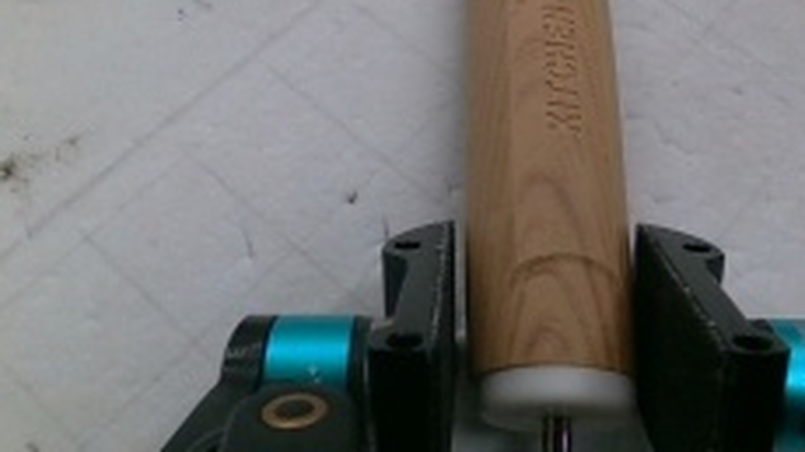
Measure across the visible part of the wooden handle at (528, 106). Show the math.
Actual size ≈ 1.9 cm
Edges: (470, 106), (617, 106)
Size in pixels = 617 − 470 = 147 px
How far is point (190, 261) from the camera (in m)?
0.113
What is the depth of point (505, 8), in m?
0.101
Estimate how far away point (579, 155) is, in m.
0.091
